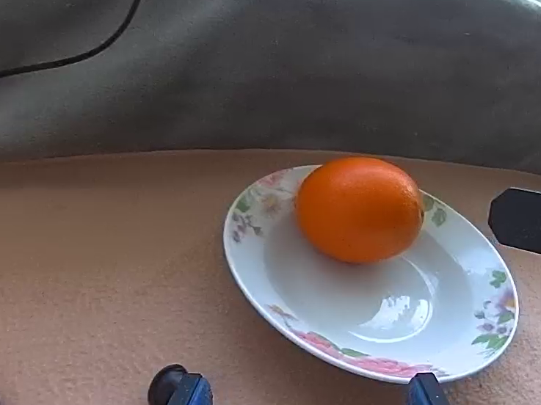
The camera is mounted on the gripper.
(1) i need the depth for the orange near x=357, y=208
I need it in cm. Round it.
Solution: 26
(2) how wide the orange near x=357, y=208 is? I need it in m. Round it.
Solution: 0.08
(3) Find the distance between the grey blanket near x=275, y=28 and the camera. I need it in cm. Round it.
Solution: 26
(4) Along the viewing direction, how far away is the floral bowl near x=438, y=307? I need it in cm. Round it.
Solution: 27
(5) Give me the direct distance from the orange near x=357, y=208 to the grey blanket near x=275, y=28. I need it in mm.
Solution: 127
